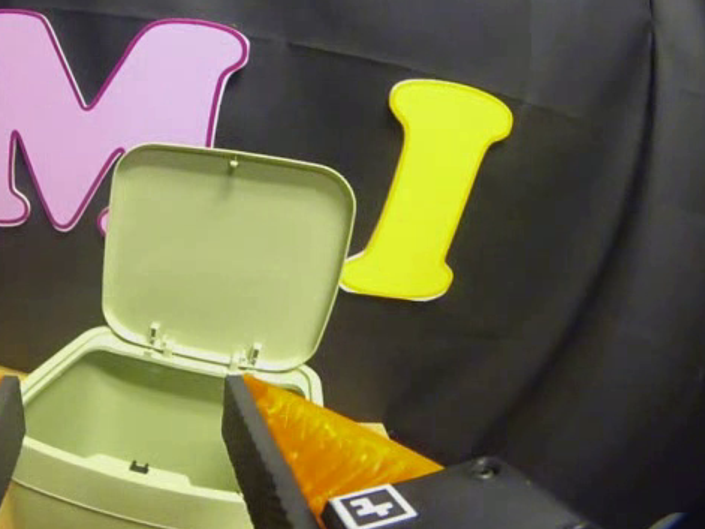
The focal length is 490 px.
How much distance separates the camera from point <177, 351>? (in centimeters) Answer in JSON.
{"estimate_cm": 38.0}
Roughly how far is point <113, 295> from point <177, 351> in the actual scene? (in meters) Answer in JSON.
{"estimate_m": 0.077}
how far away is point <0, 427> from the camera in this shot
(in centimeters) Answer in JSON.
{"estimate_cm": 10.0}
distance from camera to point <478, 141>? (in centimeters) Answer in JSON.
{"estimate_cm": 53.6}
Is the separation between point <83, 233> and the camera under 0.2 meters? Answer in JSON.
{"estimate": false}
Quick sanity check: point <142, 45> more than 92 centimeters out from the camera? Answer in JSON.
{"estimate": false}
